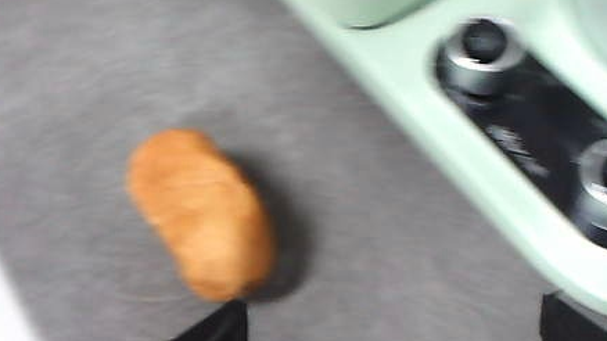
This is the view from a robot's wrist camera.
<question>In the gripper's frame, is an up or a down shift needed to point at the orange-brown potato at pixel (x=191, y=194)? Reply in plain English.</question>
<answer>In gripper coordinates, pointing straight at the orange-brown potato at pixel (x=191, y=194) requires the gripper to move down.</answer>
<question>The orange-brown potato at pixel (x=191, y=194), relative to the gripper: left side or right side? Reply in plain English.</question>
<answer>From the hand's current position, the orange-brown potato at pixel (x=191, y=194) is to the left.</answer>
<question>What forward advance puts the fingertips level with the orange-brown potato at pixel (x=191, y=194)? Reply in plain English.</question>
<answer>Along where the gripper points, the separation between its tips and the orange-brown potato at pixel (x=191, y=194) is 164 millimetres.</answer>
